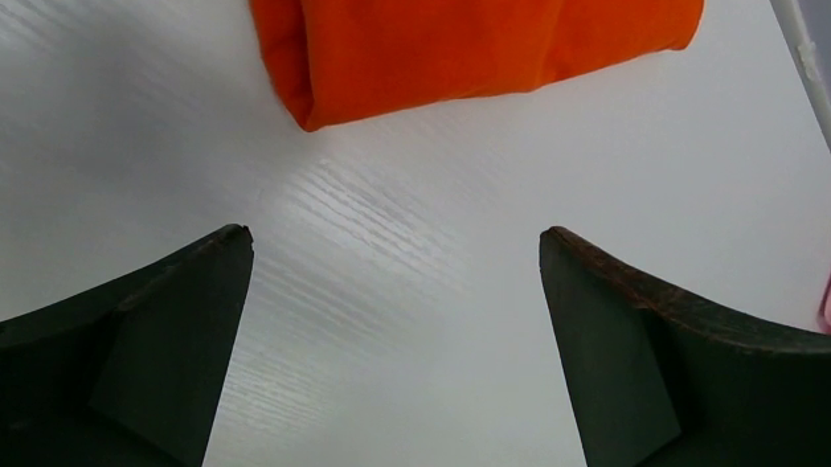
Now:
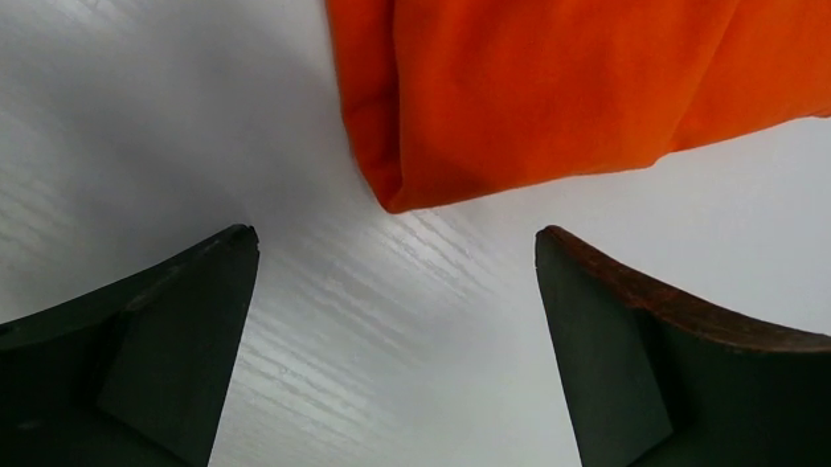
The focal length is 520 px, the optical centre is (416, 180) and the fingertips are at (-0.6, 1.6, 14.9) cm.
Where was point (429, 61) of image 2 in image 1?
[328, 1]
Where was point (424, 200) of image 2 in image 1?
[334, 118]
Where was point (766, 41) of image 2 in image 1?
out of view
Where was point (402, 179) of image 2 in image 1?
[314, 101]
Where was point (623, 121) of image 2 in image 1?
[497, 48]
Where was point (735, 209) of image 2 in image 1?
[617, 137]
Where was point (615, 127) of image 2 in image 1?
[491, 53]
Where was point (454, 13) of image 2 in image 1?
out of view
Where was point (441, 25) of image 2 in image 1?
out of view
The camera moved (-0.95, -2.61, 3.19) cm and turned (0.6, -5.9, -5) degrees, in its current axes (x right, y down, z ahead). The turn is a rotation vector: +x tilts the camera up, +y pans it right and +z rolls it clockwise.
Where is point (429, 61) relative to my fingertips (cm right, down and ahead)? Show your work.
In image 1: (328, 1)
Lens distortion: small
Without the rotation = (328, 1) rotated by (-0.6, 5.9, 5) degrees = (398, 4)
Disparity in y = 4 − 61 = -57 px
Pixels from centre = 4 − 180 = -176 px
Depth = (focal length × move down − pixels from centre × move ahead) ÷ disparity = (520 × (-2.61) − (-176) × 3.19) ÷ (-57) = (-1357.2 − (-561.44)) ÷ (-57) = -795.76 ÷ (-57) = 14.0 cm
Right of the camera = (x − centre x) × depth ÷ focal length = (429 − 416) × 14.0 ÷ 520 = 0.3 cm
Down from the camera = (y − centre y) × depth ÷ focal length = (61 − 180) × 14.0 ÷ 520 = -3.2 cm
Offset = (right, down, depth) − fingertips = (0.3, -3.2, 14.0) − (-0.6, 1.6, 14.9) = (0.9, -4.8, -0.9) cm
Between the fingers? no
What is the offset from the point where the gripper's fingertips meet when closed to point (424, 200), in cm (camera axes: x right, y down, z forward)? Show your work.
In image 1: (334, 118)
Lens distortion: small
Without the rotation = (334, 118) rotated by (-0.6, 5.9, 5) degrees = (394, 120)
Disparity in y = 120 − 200 = -80 px
Pixels from centre = 120 − 180 = -60 px
Depth = (focal length × move down − pixels from centre × move ahead) ÷ disparity = (520 × (-2.61) − (-60) × 3.19) ÷ (-80) = (-1357.2 − (-191.4)) ÷ (-80) = -1165.8 ÷ (-80) = 14.6 cm
Right of the camera = (x − centre x) × depth ÷ focal length = (424 − 416) × 14.6 ÷ 520 = 0.2 cm
Down from the camera = (y − centre y) × depth ÷ focal length = (200 − 180) × 14.6 ÷ 520 = 0.6 cm
Offset = (right, down, depth) − fingertips = (0.2, 0.6, 14.6) − (-0.6, 1.6, 14.9) = (0.8, -1.0, -0.3) cm
Between the fingers? maybe
